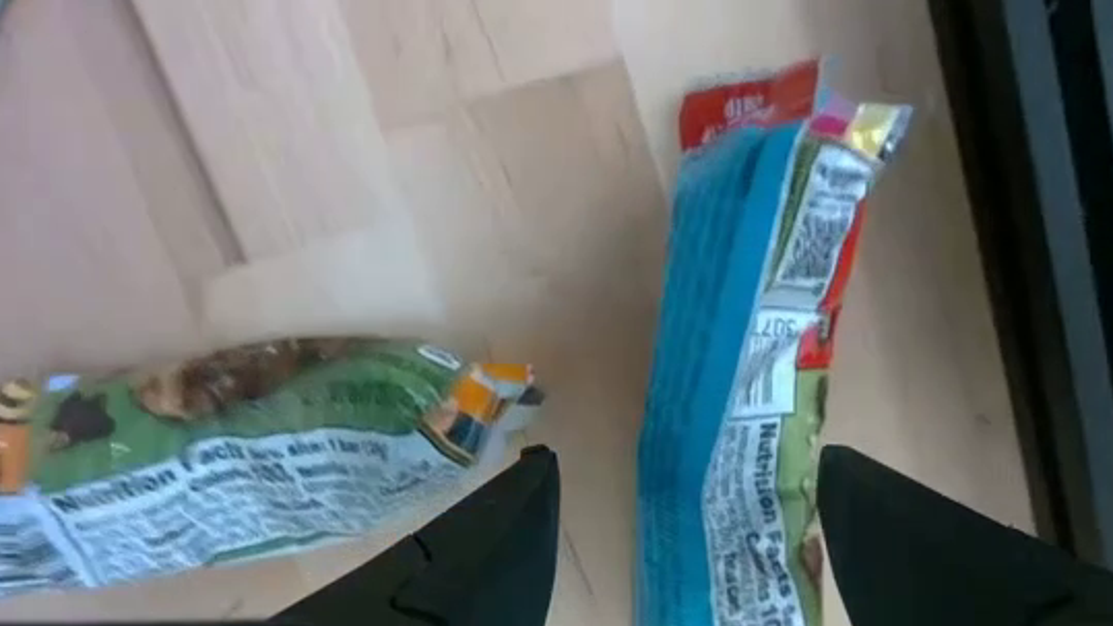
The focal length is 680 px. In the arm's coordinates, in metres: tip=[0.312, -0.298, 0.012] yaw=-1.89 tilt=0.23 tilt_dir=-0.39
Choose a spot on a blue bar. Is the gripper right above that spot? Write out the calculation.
Blue bar: at (729, 432)
Spot straight below the gripper: (706, 483)
Offset right in the picture ≈ 0.002 m
Offset up in the picture ≈ 0.009 m
Picture right, in the arm's axes = (cos(yaw), sin(yaw)) = (cos(-1.89), sin(-1.89)) = (-0.314, -0.949)
Picture up, in the arm's axes = (-sin(yaw), cos(yaw)) = (0.949, -0.314)
Move = offset right × picture right + offset up × picture up = 0.002 × (-0.314, -0.949) + 0.009 × (0.949, -0.314) = (0.008, -0.005) m
Goal = tip + move = (0.312, -0.298) + (0.008, -0.005) = (0.320, -0.303) m
Distance to move = √(0.008² + (-0.005)²) = 0.009 m
Lined up (within 0.02 m)? 0.009 < 0.02, so yes
